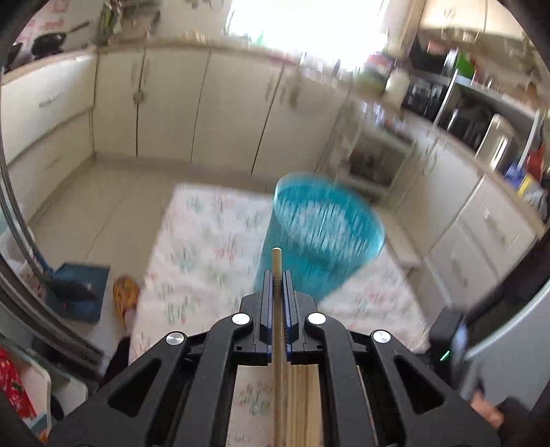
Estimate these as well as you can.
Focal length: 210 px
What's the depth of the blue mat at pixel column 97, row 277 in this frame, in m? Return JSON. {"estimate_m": 0.564}
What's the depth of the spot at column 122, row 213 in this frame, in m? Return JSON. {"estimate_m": 0.832}
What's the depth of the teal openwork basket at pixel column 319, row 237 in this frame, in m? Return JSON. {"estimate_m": 0.279}
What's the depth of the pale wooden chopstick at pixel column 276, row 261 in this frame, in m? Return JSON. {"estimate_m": 0.133}
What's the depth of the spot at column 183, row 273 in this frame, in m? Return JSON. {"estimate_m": 0.277}
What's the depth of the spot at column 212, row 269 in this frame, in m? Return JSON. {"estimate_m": 0.299}
